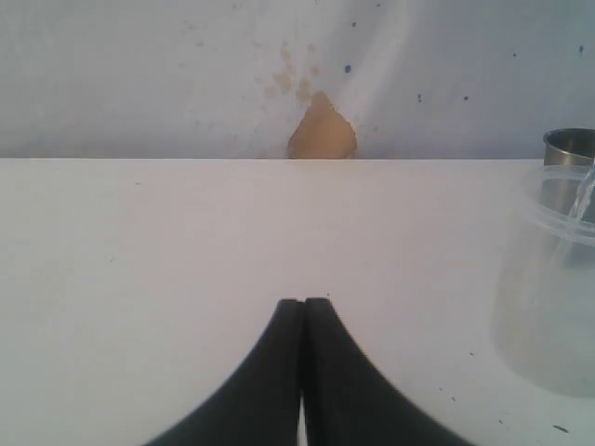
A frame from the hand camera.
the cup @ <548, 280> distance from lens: 31.4 cm.
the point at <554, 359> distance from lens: 32.9 cm.
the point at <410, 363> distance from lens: 35.1 cm.
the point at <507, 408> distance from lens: 32.1 cm.
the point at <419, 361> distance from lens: 35.3 cm.
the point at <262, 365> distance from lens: 8.2 cm.
